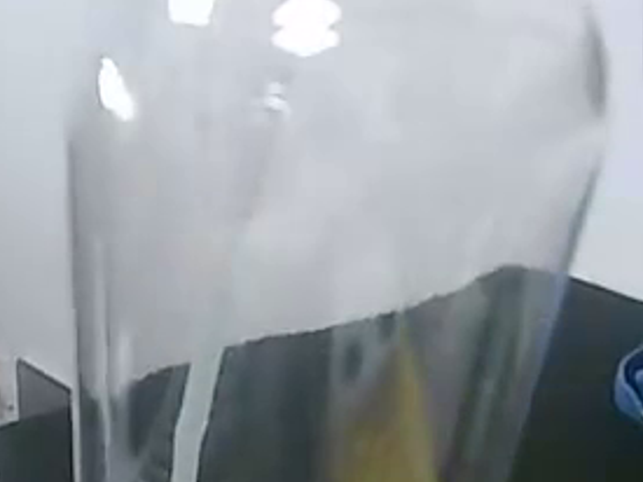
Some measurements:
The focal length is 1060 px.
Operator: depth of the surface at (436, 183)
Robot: 8.5 cm
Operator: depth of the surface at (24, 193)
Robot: 147.6 cm
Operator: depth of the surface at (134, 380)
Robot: 9.2 cm
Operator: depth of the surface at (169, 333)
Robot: 8.8 cm
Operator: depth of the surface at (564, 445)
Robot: 58.6 cm
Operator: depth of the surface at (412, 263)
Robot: 8.7 cm
